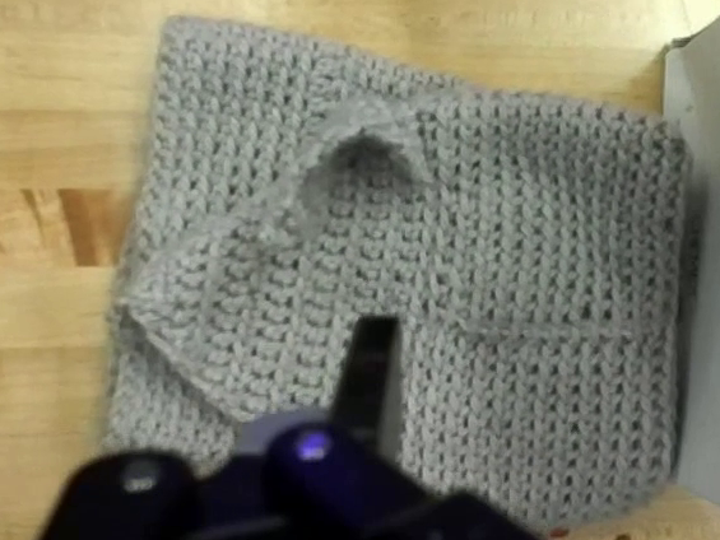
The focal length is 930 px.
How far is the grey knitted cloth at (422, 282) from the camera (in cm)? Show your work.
Physical span ≈ 18.4 cm
Edges: (129, 228), (680, 330)
Span in the image = √((680 − 129)² + (330 − 228)²) = 560 px
Depth = focal length × physical span / span in the image = 930 × 18.4 / 560 = 30.6 cm
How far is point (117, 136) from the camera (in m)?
0.316
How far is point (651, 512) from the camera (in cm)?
34.2
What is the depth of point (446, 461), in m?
0.307
